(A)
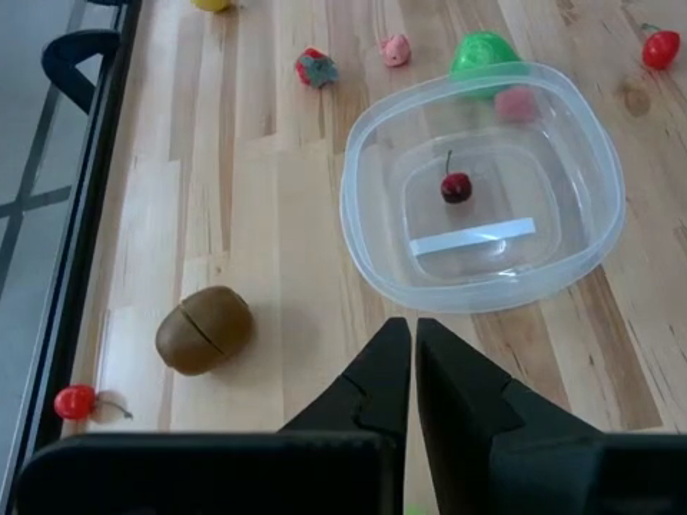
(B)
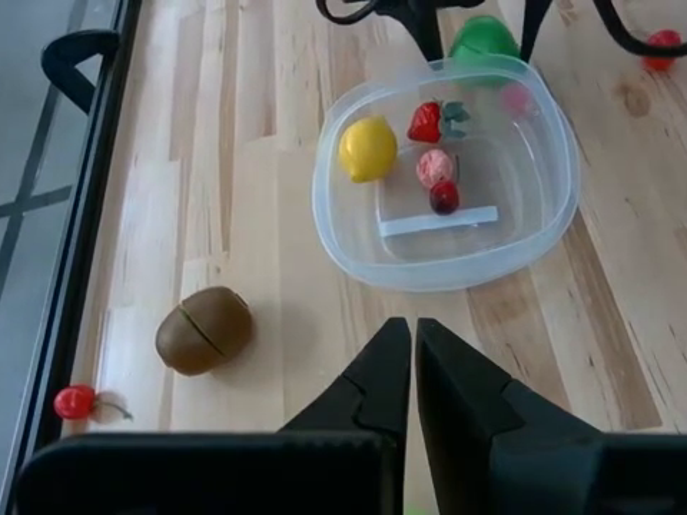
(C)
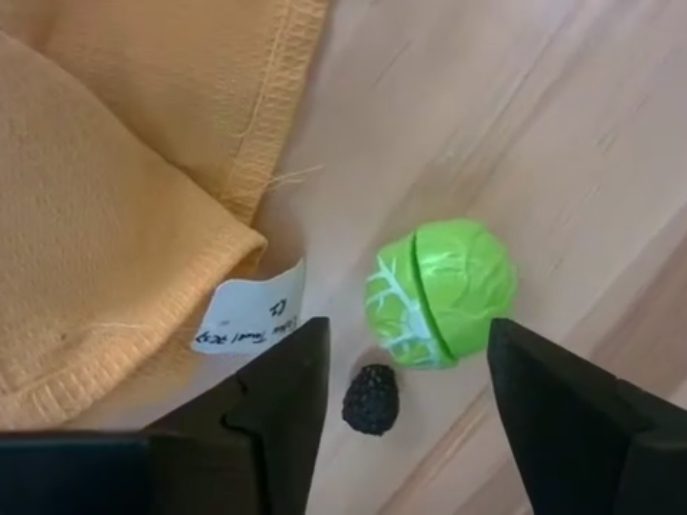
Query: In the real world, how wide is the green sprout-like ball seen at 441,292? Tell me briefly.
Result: About 0.051 metres, judging by the image.
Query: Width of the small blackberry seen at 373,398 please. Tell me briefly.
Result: About 0.023 metres, judging by the image.
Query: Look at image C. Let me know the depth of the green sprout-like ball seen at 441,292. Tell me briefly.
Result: 0.141 metres, roughly.
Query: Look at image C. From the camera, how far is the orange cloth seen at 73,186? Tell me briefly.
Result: Close to 0.127 metres.
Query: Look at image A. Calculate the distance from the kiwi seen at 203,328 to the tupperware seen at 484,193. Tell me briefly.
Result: Straight line: 0.219 metres.
